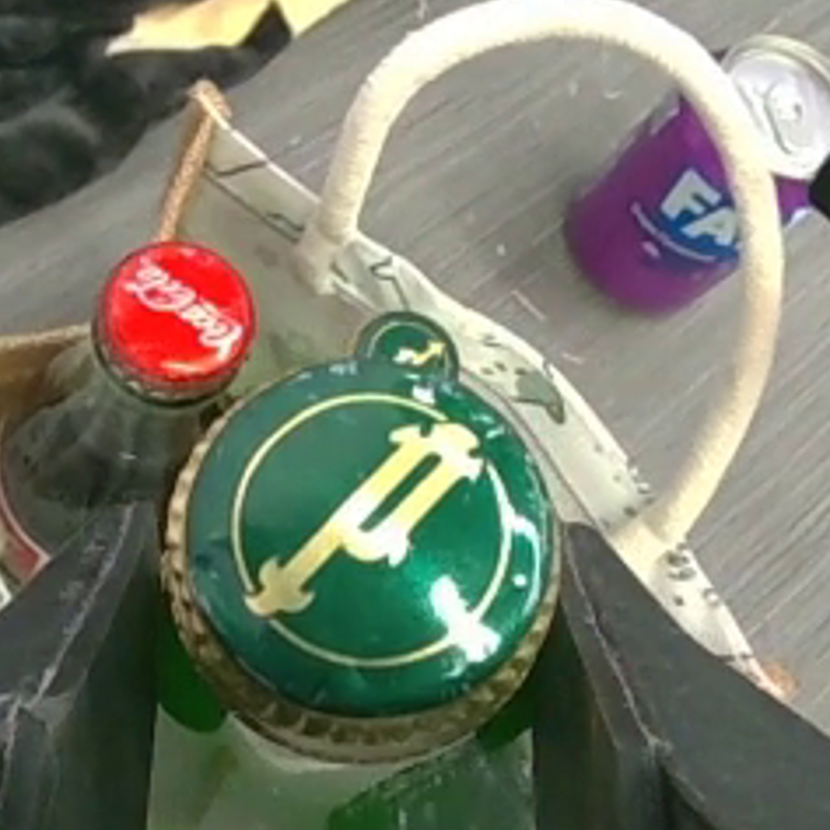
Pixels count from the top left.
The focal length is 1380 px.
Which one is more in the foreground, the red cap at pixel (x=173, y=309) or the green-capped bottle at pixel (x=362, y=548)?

the green-capped bottle

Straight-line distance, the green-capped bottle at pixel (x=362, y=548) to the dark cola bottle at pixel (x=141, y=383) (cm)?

about 12.3 centimetres

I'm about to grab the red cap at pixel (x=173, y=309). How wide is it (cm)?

about 2.6 centimetres

